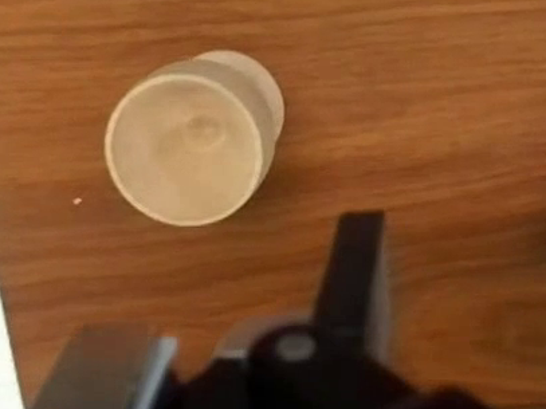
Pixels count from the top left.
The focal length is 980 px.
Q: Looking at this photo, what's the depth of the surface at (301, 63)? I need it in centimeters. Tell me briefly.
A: Somewhere near 35.1 cm.
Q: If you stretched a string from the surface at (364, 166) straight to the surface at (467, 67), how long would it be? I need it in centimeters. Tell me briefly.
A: Roughly 5.2 cm.
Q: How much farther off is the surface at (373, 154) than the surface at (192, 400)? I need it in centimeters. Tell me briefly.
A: Looks like 23.6 cm.
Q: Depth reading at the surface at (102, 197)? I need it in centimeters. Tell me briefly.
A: That's 38.1 cm.
